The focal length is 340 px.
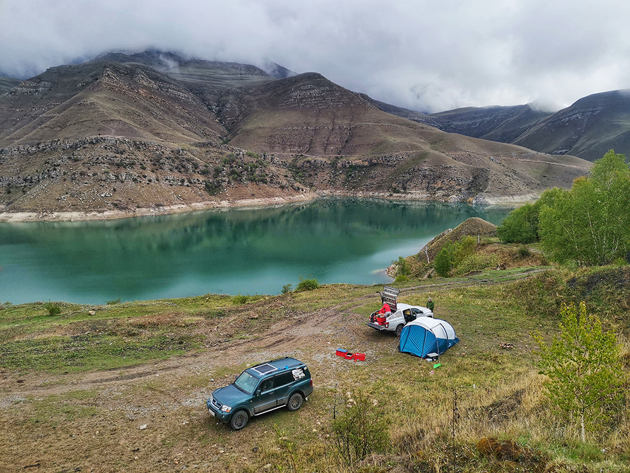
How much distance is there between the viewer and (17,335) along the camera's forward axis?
60.9ft

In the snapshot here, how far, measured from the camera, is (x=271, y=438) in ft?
31.0

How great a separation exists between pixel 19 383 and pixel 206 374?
22.3 feet

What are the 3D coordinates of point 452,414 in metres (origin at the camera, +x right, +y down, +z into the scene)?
(3.59, 4.65, 8.96)

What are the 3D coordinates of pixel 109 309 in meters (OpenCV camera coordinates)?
(-15.44, 5.46, 25.66)

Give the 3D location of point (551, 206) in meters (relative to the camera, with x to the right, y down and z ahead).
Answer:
(28.29, -3.58, 40.88)

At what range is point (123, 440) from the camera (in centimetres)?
943

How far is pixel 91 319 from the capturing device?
2206 cm

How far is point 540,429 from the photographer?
685 cm

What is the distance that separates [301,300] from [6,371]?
16.4 m

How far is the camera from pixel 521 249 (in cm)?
3744

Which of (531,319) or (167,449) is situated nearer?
(167,449)

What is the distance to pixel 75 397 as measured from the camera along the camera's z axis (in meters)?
11.8

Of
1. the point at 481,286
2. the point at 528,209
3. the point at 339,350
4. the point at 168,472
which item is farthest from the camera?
the point at 528,209

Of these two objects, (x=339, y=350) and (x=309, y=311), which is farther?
(x=309, y=311)

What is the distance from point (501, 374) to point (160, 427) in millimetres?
11680

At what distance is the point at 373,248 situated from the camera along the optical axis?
65.7 metres

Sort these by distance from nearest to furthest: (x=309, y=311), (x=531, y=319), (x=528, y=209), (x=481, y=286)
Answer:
1. (x=531, y=319)
2. (x=309, y=311)
3. (x=481, y=286)
4. (x=528, y=209)

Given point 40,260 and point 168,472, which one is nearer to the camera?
point 168,472

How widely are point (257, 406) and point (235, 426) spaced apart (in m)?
0.78

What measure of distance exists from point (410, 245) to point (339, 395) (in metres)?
59.6

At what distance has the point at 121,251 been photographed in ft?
204

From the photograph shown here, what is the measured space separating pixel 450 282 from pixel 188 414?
76.2 ft
